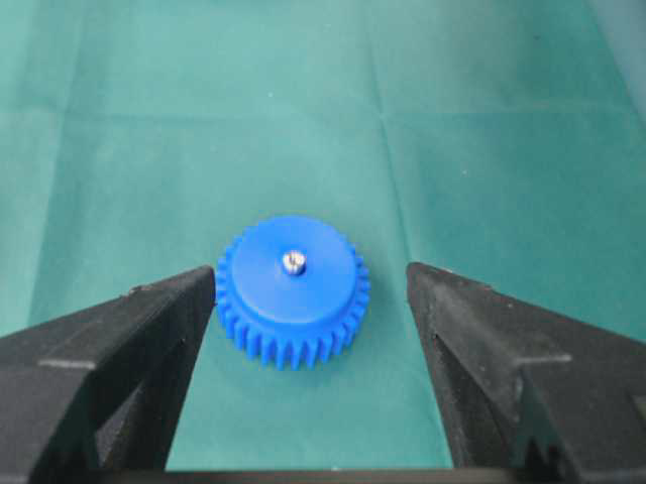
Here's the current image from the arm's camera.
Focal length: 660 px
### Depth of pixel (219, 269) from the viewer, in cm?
approximately 39.1 centimetres

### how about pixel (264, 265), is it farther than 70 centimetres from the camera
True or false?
false

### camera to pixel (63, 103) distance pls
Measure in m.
approximately 0.482 metres

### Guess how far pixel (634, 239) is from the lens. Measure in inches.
approximately 18.2 inches

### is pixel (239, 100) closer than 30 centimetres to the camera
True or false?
false

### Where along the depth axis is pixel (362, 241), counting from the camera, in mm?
approximately 441 millimetres

